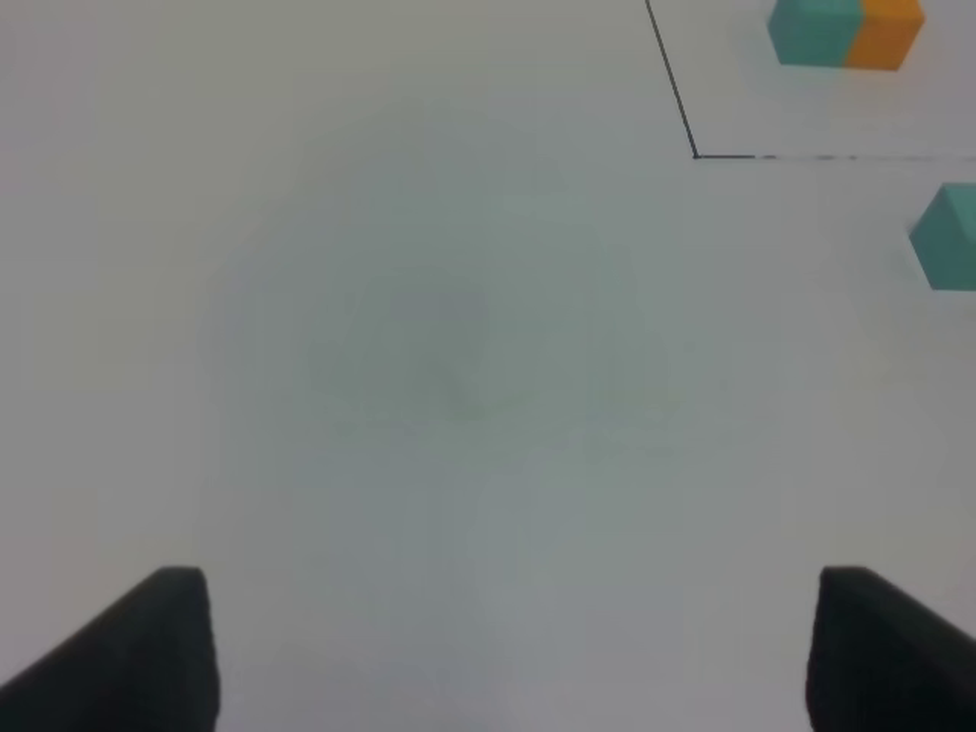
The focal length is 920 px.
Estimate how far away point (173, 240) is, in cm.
44.5
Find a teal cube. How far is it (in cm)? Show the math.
Position in the image: (949, 235)
Opposite edges: (942, 185), (942, 288)
Span in the image = 288 - 185 = 103 px
Actual span ≈ 5.0 cm
Distance from the camera = focal length · actual span / span in the image = 920 · 5.0 / 103 = 44.7 cm
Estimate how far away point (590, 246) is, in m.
0.459
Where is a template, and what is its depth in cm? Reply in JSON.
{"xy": [847, 31], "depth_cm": 53.0}
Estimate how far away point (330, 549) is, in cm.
36.0
